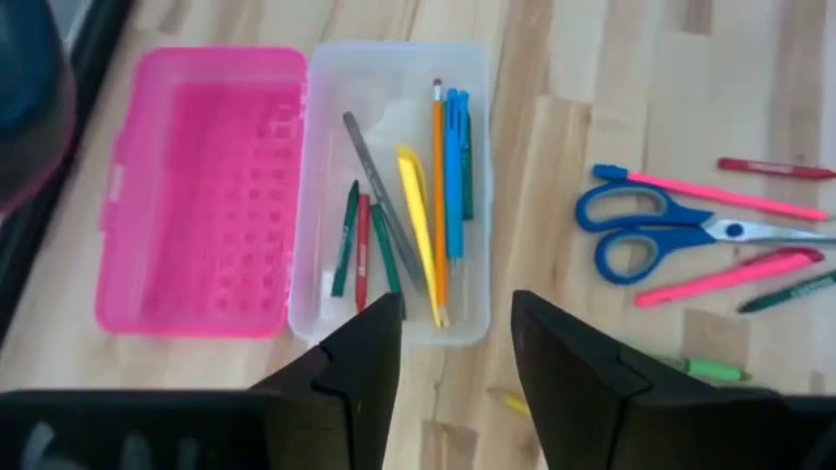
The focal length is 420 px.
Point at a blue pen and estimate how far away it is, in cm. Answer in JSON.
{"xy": [453, 201], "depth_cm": 31.1}
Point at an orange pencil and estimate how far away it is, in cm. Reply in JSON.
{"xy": [439, 243], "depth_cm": 30.5}
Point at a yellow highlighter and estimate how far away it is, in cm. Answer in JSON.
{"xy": [410, 167], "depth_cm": 31.6}
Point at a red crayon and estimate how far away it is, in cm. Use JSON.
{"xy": [361, 282], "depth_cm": 30.7}
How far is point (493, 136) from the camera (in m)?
0.33
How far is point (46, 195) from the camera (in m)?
0.33
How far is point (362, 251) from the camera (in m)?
0.31
